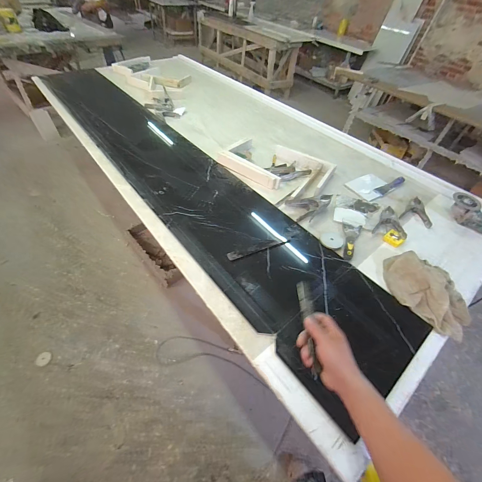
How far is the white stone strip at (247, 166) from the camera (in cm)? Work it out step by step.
Endpoints: (219, 152), (278, 186)
Real size ≈ 30.7 cm
Apparent size = sqrt((278 - 219)^2 + (186 - 152)^2) = 68 px
Focal length ≈ 250 px
Distance from the camera = focal length * real size / apparent size = 250 * 30.7 / 68 = 112.9 cm
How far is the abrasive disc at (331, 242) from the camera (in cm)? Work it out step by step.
Endpoints: (320, 241), (344, 241)
Real size ≈ 8.3 cm
Apparent size = 344 - 320 = 24 px
Distance from the camera = focal length * real size / apparent size = 250 * 8.3 / 24 = 86.5 cm
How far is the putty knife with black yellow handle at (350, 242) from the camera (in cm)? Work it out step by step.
Endpoints: (348, 224), (348, 261)
Real size ≈ 13.1 cm
Apparent size = 261 - 224 = 37 px
Distance from the camera = focal length * real size / apparent size = 250 * 13.1 / 37 = 88.5 cm
